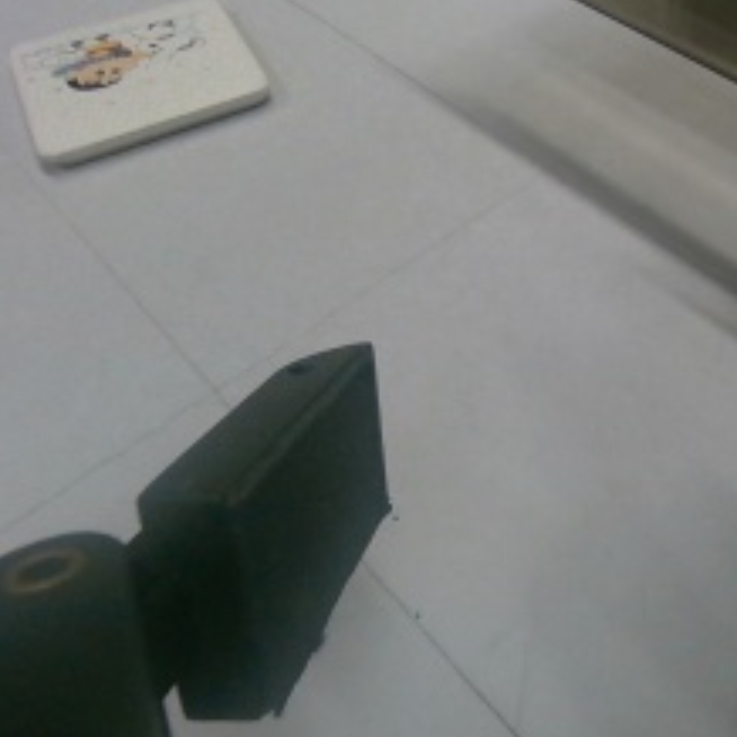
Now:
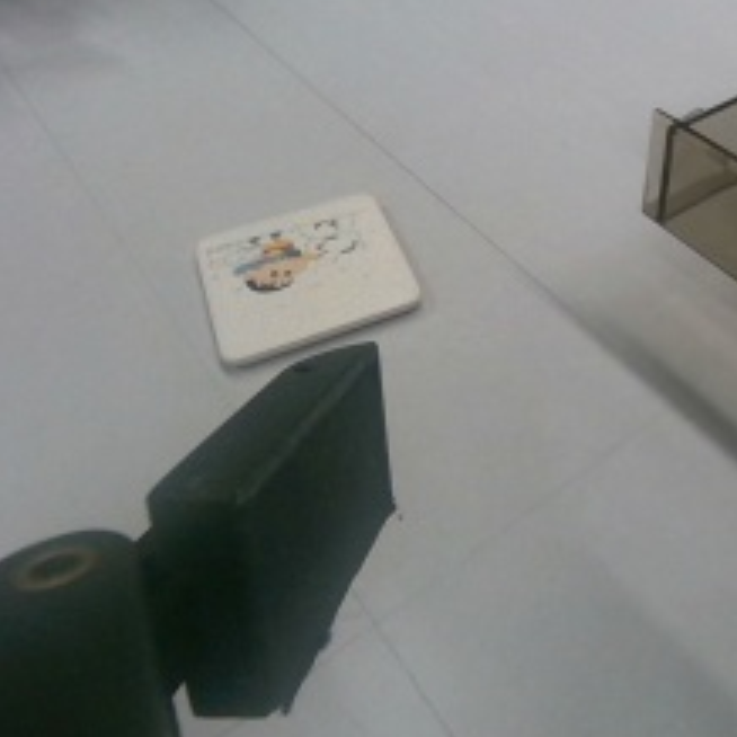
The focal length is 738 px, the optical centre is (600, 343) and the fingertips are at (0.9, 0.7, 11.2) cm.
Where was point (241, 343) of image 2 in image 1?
[63, 140]
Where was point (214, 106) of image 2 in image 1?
out of view
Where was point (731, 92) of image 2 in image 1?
out of view
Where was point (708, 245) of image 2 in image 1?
out of view
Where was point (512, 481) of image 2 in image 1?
[371, 251]
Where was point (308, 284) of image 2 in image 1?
[139, 80]
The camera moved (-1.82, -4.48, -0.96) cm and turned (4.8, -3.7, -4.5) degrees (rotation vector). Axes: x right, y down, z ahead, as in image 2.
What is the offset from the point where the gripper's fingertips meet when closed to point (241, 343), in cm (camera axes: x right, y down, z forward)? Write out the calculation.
In image 1: (63, 140)
Lens distortion: small
Without the rotation = (63, 140) rotated by (-4.8, 3.7, 4.5) degrees = (157, 175)
Disparity in y = 175 - 343 = -168 px
Pixels from centre = 175 - 343 = -168 px
Depth = (focal length * move down - pixels from centre * move ahead) / disparity = (738 * (-4.48) - (-168) * (-0.96)) / (-168) = (-3306.24 - 161.28) / (-168) = -3467.52 / (-168) = 20.6 cm
Right of the camera = (x - centre x) * depth / focal length = (241 - 600) * 20.6 / 738 = -10.0 cm
Down from the camera = (y - centre y) * depth / focal length = (343 - 343) * 20.6 / 738 = 0.0 cm
From the fingertips = (right, down, depth) - fingertips = (-10.0, 0.0, 20.6) - (0.9, 0.7, 11.2) = (-10.9, -0.7, 9.4) cm
Between the fingers? no
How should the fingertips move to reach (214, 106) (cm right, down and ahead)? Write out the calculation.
In image 1: out of view, so can't triangulate
Depth by eye: about 29.0 cm
Right of the camera: about -15.3 cm
Down from the camera: about -9.4 cm
From the fingertips = (right, down, depth) - fingertips = (-15.3, -9.4, 29.0) - (0.9, 0.7, 11.2) = (-16.2, -10.1, 17.8) cm
Between the fingers? no
